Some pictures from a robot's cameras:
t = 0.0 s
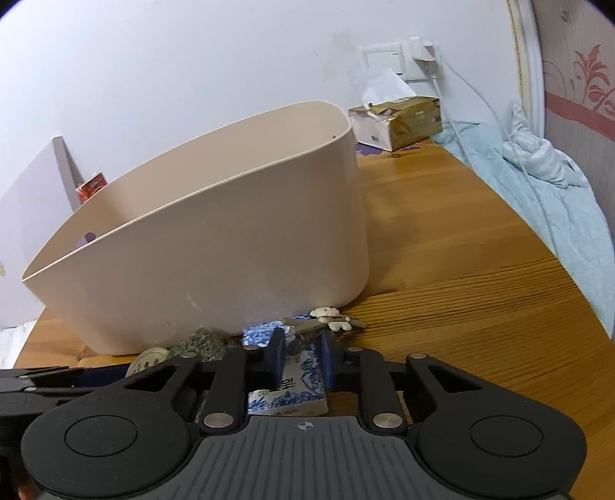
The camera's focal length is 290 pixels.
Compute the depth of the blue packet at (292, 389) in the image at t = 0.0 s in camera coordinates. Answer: about 14.3 cm
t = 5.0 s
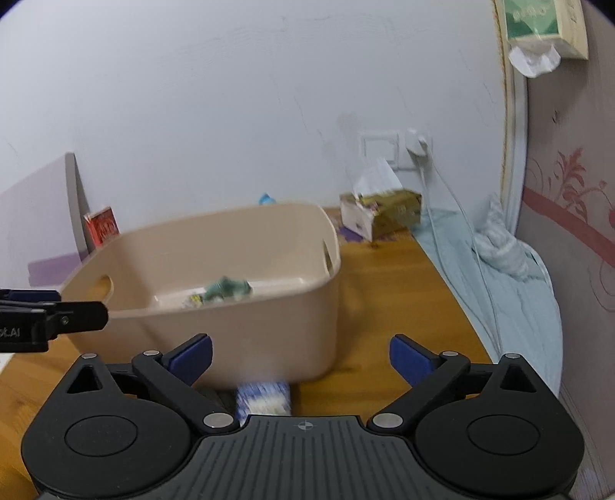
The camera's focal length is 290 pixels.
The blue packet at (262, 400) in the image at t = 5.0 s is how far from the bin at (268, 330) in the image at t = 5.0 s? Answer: about 7.0 cm
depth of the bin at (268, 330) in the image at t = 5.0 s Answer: about 20.4 cm
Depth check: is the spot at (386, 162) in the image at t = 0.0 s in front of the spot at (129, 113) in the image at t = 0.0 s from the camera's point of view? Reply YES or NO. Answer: YES
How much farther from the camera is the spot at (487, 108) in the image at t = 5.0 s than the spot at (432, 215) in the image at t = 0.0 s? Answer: 25.9 cm
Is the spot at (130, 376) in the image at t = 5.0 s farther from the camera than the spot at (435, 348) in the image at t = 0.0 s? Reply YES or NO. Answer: NO
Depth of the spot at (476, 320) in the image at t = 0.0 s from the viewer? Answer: about 16.2 cm
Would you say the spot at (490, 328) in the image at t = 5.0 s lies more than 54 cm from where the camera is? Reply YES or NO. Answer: NO
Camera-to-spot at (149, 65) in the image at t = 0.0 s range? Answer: about 43.7 cm
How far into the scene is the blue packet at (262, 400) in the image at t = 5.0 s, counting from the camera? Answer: about 22.5 cm
